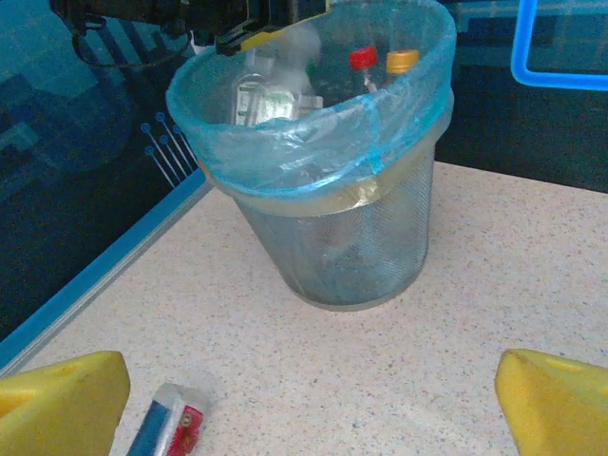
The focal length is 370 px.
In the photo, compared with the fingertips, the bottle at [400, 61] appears higher.
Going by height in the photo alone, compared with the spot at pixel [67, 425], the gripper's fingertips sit higher.
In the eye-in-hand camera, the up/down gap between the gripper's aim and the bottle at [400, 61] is 6 cm up.
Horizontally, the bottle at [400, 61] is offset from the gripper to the right.
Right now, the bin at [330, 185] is 21 cm from the gripper tips.
